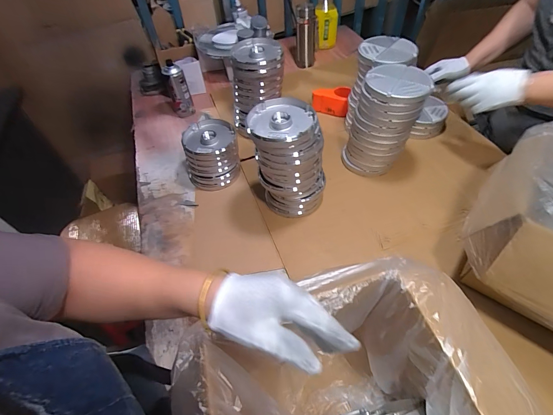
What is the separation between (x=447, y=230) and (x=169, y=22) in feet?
3.888

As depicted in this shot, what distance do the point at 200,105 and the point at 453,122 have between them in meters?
0.797

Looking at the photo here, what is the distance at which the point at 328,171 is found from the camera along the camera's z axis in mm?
768

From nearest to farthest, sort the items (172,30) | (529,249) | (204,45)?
(529,249), (204,45), (172,30)

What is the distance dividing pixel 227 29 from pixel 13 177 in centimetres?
92.3

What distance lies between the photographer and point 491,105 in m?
0.634

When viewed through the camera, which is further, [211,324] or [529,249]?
[529,249]

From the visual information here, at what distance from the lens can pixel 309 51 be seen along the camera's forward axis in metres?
1.099

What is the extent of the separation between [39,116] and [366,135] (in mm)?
1237

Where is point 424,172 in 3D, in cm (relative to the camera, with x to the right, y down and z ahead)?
(36.9, -8.7, 74.2)

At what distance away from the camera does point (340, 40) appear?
4.126 ft

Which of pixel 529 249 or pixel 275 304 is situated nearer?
pixel 275 304

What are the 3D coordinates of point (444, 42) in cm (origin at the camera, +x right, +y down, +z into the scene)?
(83.3, -82.0, 147.9)

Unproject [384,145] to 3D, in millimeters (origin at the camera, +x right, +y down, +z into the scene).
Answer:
(248, -142, 682)

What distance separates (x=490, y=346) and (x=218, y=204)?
0.588 metres

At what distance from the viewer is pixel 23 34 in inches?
39.43

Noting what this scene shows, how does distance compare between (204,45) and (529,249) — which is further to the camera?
(204,45)

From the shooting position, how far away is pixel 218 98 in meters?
1.010

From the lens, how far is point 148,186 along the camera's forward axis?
0.793 m

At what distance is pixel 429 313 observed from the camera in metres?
0.345

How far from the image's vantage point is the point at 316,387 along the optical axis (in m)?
0.474

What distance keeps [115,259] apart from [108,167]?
118.7cm

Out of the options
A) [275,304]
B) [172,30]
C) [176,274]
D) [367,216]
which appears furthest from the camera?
[172,30]
